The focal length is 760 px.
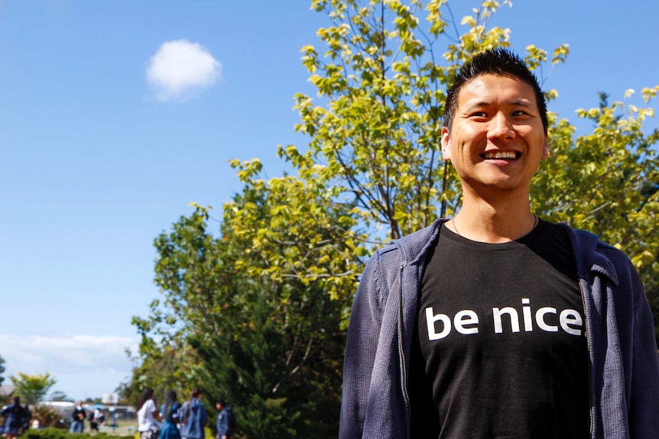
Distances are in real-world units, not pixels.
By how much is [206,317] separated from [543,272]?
80.9 ft

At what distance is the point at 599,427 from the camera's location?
2016 mm

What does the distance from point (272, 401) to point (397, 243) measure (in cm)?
2204

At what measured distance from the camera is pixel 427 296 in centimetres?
223

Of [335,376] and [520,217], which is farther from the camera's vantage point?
[335,376]

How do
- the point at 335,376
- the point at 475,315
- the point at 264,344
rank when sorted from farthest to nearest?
the point at 335,376
the point at 264,344
the point at 475,315

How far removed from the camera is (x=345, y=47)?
46.0 ft

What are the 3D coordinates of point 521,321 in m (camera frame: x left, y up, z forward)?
(-0.53, -0.28, 2.11)

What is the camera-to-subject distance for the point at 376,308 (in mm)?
2291

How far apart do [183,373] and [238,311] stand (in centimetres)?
323

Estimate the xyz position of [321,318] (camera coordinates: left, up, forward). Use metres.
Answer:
(0.27, -3.36, 25.80)

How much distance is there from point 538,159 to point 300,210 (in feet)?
39.2

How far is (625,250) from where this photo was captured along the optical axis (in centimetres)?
1471

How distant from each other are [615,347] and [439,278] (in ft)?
1.70

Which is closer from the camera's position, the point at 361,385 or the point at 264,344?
the point at 361,385

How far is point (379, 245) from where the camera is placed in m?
14.1

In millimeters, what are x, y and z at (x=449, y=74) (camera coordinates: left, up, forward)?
(-2057, 2497, 13117)

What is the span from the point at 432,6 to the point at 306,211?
436 centimetres

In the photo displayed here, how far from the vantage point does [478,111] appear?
2.32 metres

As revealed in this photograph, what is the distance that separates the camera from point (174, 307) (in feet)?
84.8

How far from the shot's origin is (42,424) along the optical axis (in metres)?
36.8

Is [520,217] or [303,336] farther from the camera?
[303,336]

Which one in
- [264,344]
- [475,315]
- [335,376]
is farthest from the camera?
[335,376]
